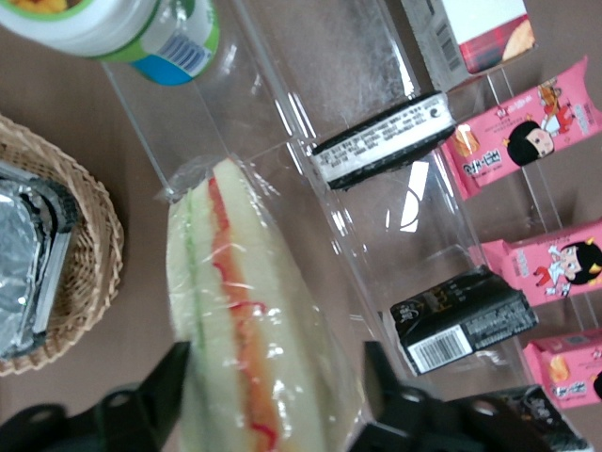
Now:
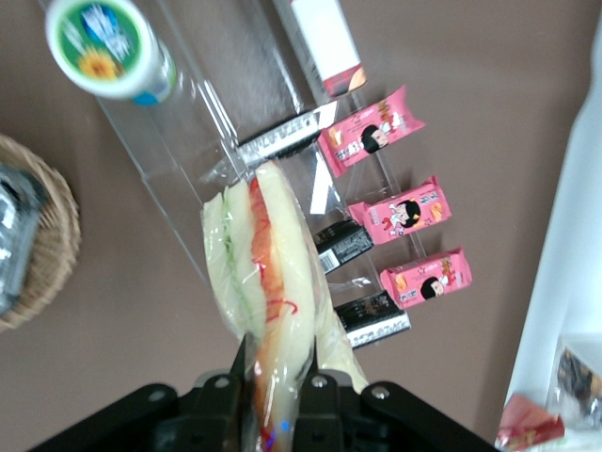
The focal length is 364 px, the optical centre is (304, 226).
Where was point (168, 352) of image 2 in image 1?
hidden
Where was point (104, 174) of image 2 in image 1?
[155, 187]
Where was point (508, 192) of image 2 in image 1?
out of view
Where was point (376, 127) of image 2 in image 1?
[536, 124]
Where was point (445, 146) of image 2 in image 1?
out of view
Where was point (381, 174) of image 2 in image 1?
[526, 197]
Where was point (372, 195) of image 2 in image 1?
[509, 227]
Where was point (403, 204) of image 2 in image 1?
[572, 248]
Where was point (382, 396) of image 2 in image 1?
on the gripper
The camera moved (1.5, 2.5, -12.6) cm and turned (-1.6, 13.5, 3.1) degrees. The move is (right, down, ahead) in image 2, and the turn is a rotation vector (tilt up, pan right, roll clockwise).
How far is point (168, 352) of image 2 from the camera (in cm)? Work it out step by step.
Same point in image 1: hidden, so can't triangulate
Depth by eye ≈ 49.2 cm
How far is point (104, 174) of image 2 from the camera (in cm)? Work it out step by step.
Same point in image 1: (155, 187)
Lens distortion: small
Corrected for the turn = (155, 187) rotated by (1.6, -13.5, -3.1) degrees = (38, 182)
Parallax in x = 38 − 104 = -66 px
Pixels from centre = 38 − 304 = -266 px
Depth = (focal length × move right − pixels from centre × move ahead) ÷ parallax = (364 × 1.5 − (-266) × (-12.6)) ÷ (-66) = (546 − 3351.6) ÷ (-66) = -2805.6 ÷ (-66) = 42.5 cm
